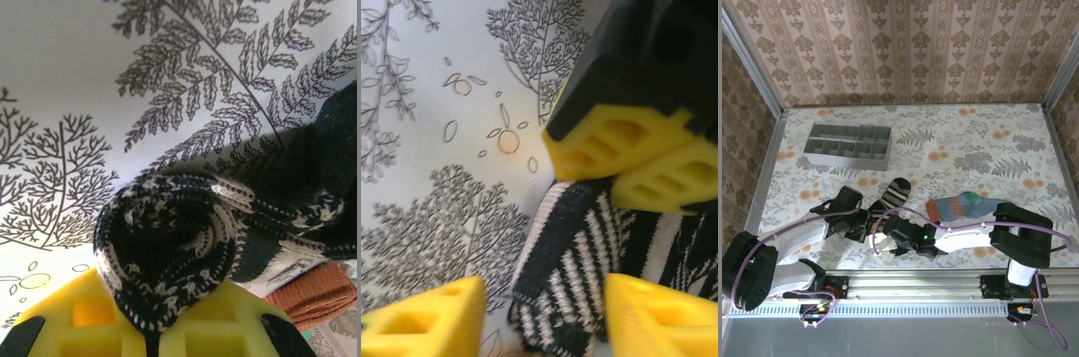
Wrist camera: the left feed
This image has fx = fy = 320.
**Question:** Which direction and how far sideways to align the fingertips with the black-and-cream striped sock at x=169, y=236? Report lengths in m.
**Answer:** Right by 0.004m

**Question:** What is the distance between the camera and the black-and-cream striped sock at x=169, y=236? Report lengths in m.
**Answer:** 0.086m

